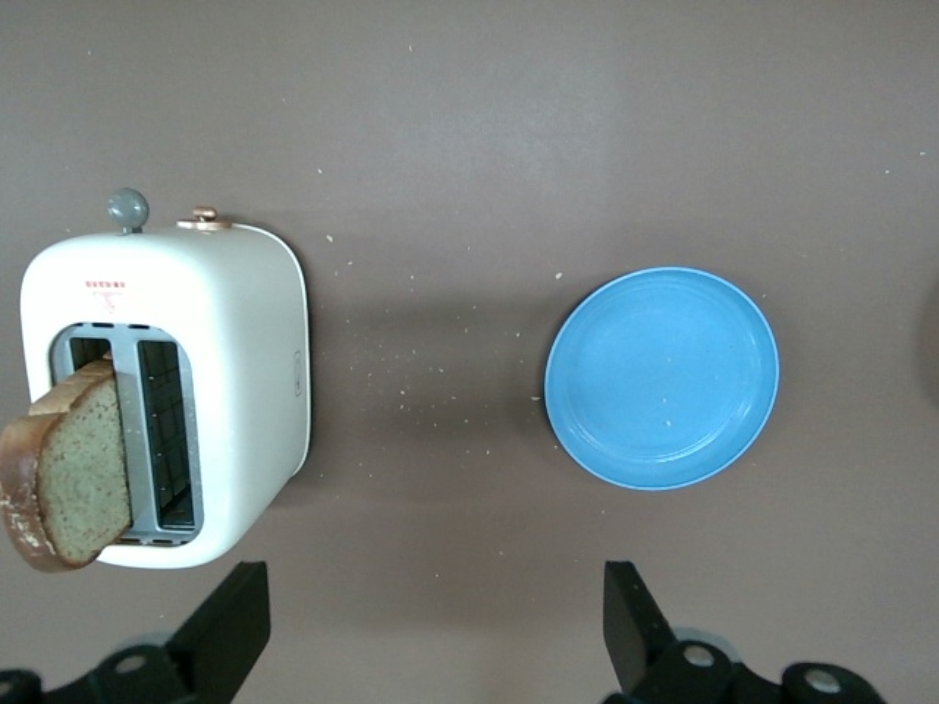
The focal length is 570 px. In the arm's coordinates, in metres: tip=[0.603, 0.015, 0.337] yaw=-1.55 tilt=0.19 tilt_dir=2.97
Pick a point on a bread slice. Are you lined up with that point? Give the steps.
Bread slice: at (63, 465)
Spot straight below the gripper: (476, 320)
Offset right in the image ≈ -0.222 m
Offset up in the image ≈ -0.033 m
Image right, in the arm's axes = (cos(yaw), sin(yaw)) = (cos(-1.55), sin(-1.55)) = (0.021, -1.000)
Image up, in the arm's axes = (-sin(yaw), cos(yaw)) = (1.000, 0.021)
Move = offset right · image right + offset up · image up = -0.222 · (0.021, -1.000) + (-0.033) · (1.000, 0.021) = (-0.038, 0.221) m
Target = tip + move = (0.603, 0.015) + (-0.038, 0.221) = (0.565, 0.236) m
Distance to move = √((-0.038)² + 0.221²) = 0.224 m
Lined up (within 0.02 m)? 0.224 ≥ 0.02, so no
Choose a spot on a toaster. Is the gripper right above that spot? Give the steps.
Toaster: at (194, 304)
Spot straight below the gripper: (476, 320)
Offset right in the image ≈ -0.162 m
Offset up in the image ≈ 0.046 m
Image right, in the arm's axes = (cos(yaw), sin(yaw)) = (cos(-1.55), sin(-1.55)) = (0.021, -1.000)
Image up, in the arm's axes = (-sin(yaw), cos(yaw)) = (1.000, 0.021)
Move = offset right · image right + offset up · image up = -0.162 · (0.021, -1.000) + 0.046 · (1.000, 0.021) = (0.043, 0.163) m
Target = tip + move = (0.603, 0.015) + (0.043, 0.163) = (0.646, 0.178) m
Distance to move = √(0.043² + 0.163²) = 0.169 m
Lined up (within 0.02 m)? 0.169 ≥ 0.02, so no
